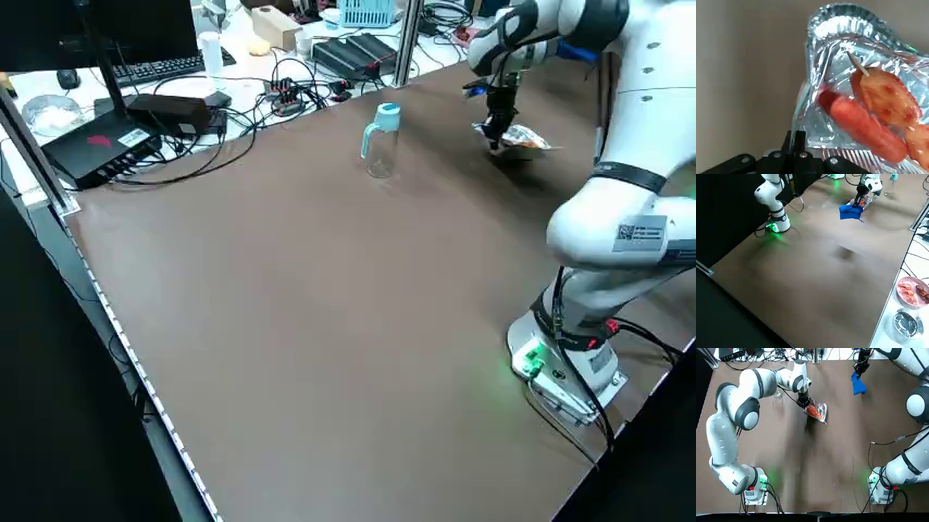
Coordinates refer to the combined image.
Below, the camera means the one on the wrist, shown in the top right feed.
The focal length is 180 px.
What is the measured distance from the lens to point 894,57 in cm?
16.5

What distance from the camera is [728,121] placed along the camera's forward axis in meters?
0.225

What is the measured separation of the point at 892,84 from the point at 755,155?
0.196 metres

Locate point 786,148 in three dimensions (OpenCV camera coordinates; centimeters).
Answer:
(-1.7, 4.1, 12.1)

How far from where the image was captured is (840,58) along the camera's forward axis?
152mm

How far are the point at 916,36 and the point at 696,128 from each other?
27.6cm

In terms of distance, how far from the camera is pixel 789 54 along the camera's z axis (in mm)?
190

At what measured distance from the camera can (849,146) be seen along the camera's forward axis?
0.532ft

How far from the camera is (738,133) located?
233 mm

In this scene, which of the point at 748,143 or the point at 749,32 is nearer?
the point at 749,32

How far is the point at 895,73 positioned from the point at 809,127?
0.291ft

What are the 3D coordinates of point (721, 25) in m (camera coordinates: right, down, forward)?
(-0.090, -0.062, 0.177)

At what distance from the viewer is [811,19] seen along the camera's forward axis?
0.147 metres

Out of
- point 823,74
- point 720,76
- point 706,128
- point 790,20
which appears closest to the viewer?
point 823,74

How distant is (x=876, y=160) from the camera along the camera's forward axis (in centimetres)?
16.6

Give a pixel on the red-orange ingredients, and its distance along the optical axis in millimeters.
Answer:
(865, 124), 148 millimeters

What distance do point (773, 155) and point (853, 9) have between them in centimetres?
12.8

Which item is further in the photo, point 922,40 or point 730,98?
point 730,98
